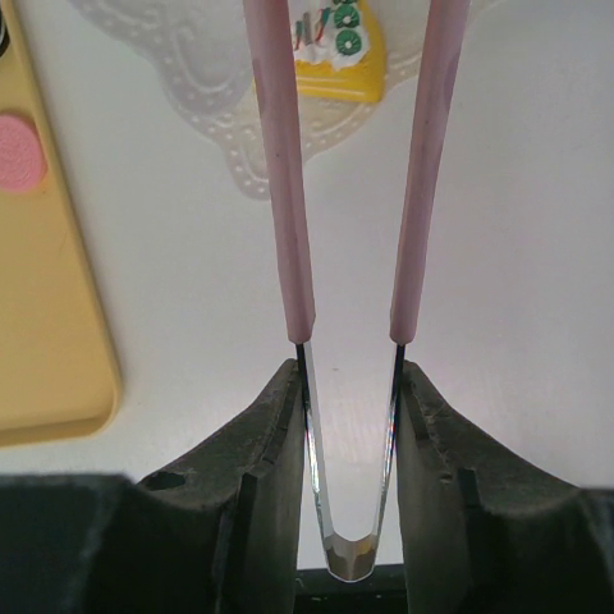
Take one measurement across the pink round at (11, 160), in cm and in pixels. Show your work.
Actual size ≈ 4.7 cm
Edge pixels: (2, 112), (17, 193)
Size in pixels = √((17 − 2)² + (193 − 112)²) = 82 px
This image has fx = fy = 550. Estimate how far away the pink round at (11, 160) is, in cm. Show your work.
Depth = focal length × actual size / size in pixels = 550 × 4.7 / 82 = 31.5 cm
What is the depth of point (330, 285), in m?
0.325
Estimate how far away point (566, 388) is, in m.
0.322
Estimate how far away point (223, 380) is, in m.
0.347
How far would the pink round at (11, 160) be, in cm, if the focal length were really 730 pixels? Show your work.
Depth = focal length × actual size / size in pixels = 730 × 4.7 / 82 = 41.8 cm
